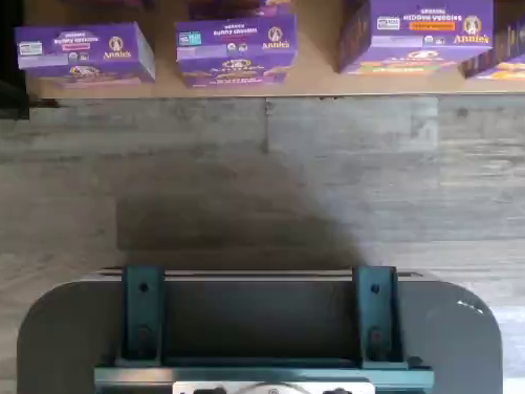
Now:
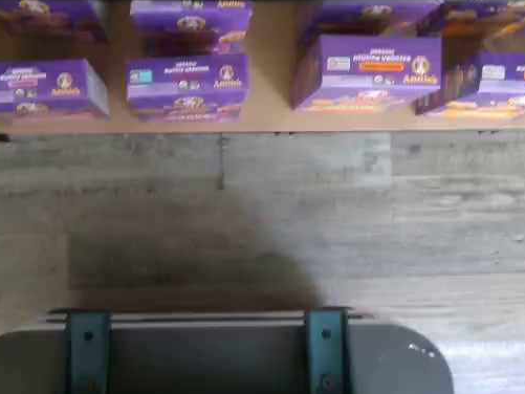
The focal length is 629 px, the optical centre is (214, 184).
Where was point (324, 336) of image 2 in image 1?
[373, 291]
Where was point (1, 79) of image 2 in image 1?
[55, 42]
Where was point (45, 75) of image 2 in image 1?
[97, 39]
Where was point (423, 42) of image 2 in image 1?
[475, 1]
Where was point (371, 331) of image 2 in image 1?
[420, 287]
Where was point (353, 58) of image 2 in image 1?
[403, 17]
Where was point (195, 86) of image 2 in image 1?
[244, 48]
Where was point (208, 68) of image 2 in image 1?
[256, 30]
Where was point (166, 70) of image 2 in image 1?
[215, 33]
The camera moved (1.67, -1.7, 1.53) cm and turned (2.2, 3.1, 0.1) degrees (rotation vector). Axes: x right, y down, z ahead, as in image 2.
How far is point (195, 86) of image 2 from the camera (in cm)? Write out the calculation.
Same point in image 1: (244, 48)
Lens distortion: small
Corrected for the turn = (244, 48) rotated by (-2.2, -3.1, -0.1) degrees = (210, 73)
Parallax in x = 210 - 195 = 15 px
Pixels from centre = 210 - 214 = -4 px
Depth = (focal length * move right - pixels from centre * move ahead) / parallax = (629 * 1.67 - (-4) * 1.53) / 15 = (1050.43 - (-6.12)) / 15 = 1056.55 / 15 = 70.4 cm
